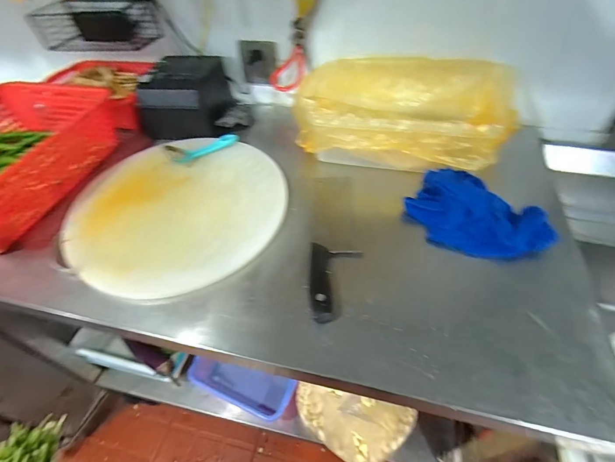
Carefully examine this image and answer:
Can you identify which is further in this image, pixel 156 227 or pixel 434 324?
pixel 156 227

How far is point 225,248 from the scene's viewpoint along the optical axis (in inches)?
20.37

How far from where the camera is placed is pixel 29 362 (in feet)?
2.736

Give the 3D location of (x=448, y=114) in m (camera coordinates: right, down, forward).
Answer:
(0.284, -0.234, 0.660)

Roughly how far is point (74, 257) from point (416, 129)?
57.5 centimetres

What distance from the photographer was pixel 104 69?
791 mm

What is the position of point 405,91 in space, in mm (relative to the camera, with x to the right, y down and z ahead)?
(205, -289, 682)

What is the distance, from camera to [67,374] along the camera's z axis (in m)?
0.931

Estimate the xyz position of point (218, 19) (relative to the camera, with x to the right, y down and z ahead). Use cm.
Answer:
(-19.5, -46.2, 71.9)

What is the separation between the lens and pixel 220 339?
0.446 meters

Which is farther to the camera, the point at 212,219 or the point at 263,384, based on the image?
the point at 263,384

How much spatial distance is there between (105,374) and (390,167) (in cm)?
104.6

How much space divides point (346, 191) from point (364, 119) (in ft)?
0.406

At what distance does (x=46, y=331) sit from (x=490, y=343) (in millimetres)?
1013

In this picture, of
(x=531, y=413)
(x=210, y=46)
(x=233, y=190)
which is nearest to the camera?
(x=531, y=413)

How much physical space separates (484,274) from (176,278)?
449 mm

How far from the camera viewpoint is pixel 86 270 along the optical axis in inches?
19.30

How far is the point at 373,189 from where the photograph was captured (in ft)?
1.960

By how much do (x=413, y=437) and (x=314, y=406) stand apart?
0.313 meters

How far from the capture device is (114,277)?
1.588 ft

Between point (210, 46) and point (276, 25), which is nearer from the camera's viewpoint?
point (276, 25)

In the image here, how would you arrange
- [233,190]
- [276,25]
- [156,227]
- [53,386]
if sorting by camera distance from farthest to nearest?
[53,386] → [276,25] → [233,190] → [156,227]

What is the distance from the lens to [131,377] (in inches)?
39.24
